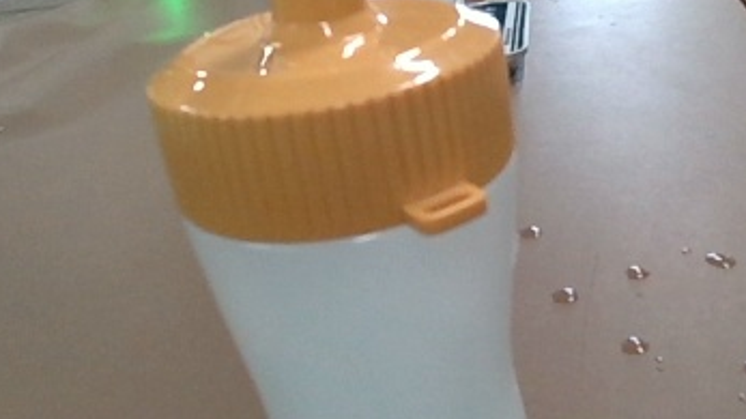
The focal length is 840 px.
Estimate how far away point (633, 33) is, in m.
0.645
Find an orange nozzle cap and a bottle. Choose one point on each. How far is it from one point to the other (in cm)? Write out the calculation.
Orange nozzle cap: pixel (334, 114), depth ≈ 10.6 cm
Bottle: pixel (381, 400), depth ≈ 12.5 cm
Offset across the image ≈ 4.2 cm
Depth offset = 12.5 - 10.6 = 1.9 cm
Straight-line distance = sqrt(offset across the image^2 + depth offset^2) = sqrt(4.2^2 + 1.9^2) = 4.6 cm
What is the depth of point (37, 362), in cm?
32.8
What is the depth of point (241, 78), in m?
0.112
